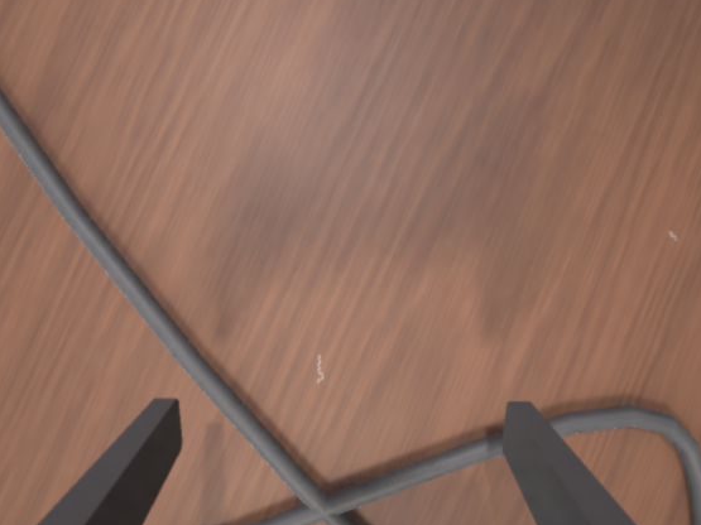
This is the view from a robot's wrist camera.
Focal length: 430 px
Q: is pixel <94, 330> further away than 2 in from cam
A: yes
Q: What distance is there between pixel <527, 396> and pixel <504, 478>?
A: 1.2 in
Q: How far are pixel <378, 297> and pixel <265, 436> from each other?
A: 2.3 in
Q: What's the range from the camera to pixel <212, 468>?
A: 5.9 in
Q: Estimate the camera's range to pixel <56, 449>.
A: 5.9 in
